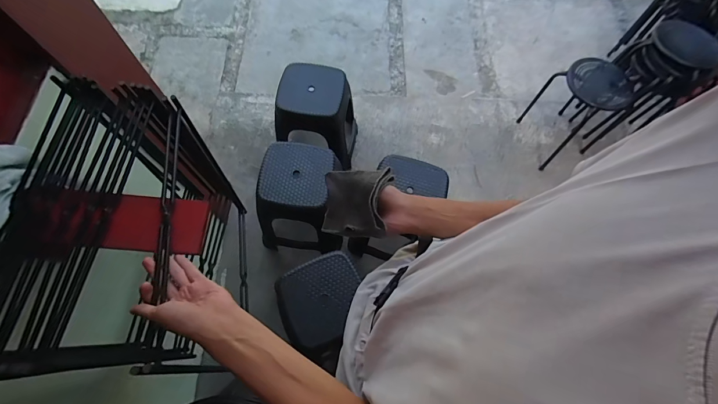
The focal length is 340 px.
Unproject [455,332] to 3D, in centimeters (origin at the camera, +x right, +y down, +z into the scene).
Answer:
(8.0, 10.9, 28.1)

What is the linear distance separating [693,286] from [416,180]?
111.5cm

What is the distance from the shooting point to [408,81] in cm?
225.1

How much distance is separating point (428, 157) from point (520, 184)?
0.51m

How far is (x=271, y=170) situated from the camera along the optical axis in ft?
4.13

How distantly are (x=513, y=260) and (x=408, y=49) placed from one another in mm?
2377

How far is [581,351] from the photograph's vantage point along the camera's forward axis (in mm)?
182

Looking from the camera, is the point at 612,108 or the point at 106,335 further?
the point at 612,108

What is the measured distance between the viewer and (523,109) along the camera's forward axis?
76.90 inches

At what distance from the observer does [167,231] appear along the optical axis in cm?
52.1

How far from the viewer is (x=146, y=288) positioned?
0.47m

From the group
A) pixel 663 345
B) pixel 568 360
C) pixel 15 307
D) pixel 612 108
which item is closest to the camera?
pixel 663 345

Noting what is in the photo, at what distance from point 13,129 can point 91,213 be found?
35.6 cm

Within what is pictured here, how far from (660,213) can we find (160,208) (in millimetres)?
590

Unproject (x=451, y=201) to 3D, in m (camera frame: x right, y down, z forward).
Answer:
(0.141, 0.000, 0.518)

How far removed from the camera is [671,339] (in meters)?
0.16

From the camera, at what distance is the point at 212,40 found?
7.904 feet

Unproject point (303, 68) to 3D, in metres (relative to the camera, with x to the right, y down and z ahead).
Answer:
(-0.236, -0.569, 1.433)

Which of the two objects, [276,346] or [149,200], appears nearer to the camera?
[276,346]

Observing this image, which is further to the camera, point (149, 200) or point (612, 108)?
point (612, 108)

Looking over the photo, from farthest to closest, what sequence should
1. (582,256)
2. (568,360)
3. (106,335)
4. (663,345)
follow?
1. (106,335)
2. (582,256)
3. (568,360)
4. (663,345)

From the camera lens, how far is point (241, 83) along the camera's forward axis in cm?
216.0

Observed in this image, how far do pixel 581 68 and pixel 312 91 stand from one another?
121.2cm
